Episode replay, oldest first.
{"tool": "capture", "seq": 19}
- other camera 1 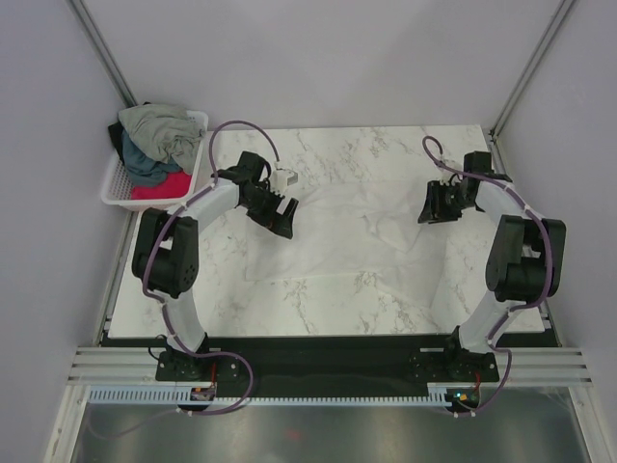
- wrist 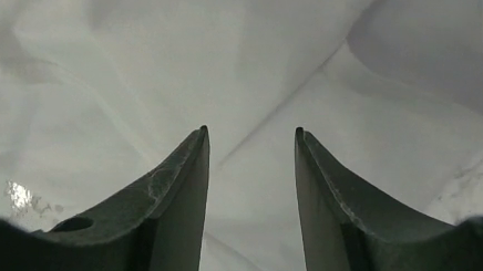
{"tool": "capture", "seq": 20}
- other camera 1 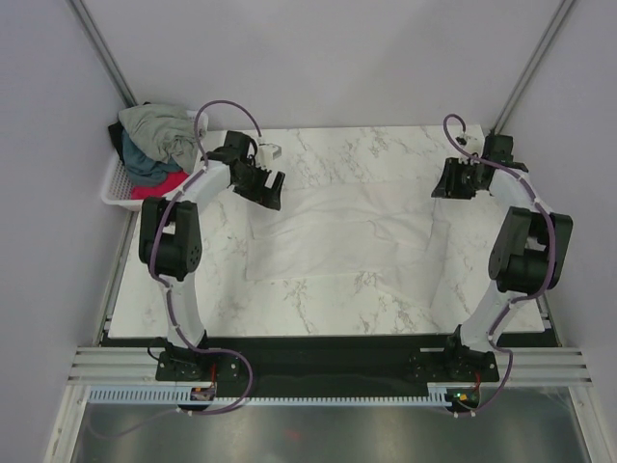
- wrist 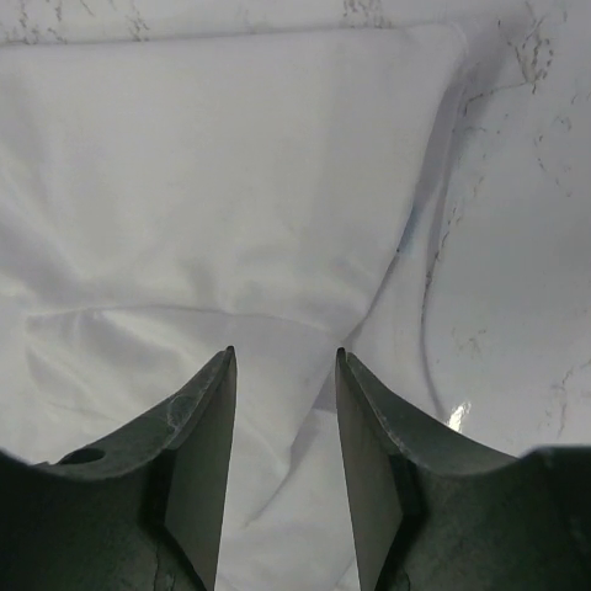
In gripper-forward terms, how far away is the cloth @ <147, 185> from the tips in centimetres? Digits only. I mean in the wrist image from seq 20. 12
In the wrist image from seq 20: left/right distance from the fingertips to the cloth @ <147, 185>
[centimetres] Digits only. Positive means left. 7
